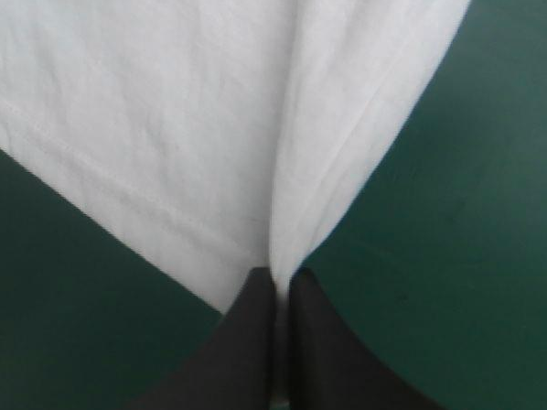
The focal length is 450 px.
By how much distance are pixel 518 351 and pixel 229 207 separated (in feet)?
0.41

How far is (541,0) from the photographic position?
0.426ft

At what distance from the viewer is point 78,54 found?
0.517 feet

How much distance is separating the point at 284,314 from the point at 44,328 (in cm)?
15.6

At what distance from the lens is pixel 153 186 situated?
0.16 m

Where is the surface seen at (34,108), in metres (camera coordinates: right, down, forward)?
(-0.088, -0.036, 0.167)

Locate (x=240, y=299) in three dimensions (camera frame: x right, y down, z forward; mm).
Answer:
(-7, 21, 101)

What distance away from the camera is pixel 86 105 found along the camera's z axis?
161 millimetres

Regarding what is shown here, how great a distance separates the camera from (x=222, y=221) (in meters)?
0.16

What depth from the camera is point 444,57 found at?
140 millimetres

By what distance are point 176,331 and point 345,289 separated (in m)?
0.08

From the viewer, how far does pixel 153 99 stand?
155 mm

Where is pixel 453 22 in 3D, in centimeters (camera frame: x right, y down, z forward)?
(5.5, -5.6, 13.8)

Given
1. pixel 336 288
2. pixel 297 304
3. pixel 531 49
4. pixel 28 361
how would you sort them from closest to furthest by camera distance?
pixel 297 304, pixel 531 49, pixel 336 288, pixel 28 361

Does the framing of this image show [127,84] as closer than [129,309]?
Yes

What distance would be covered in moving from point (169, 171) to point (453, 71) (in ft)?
0.33

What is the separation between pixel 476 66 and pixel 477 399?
13.4 centimetres

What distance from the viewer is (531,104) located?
0.14m

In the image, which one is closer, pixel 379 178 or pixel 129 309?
pixel 379 178

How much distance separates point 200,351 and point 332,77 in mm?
91

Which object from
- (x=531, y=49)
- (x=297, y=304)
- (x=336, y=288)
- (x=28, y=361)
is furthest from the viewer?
(x=28, y=361)

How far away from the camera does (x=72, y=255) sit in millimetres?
195

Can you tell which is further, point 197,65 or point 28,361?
point 28,361
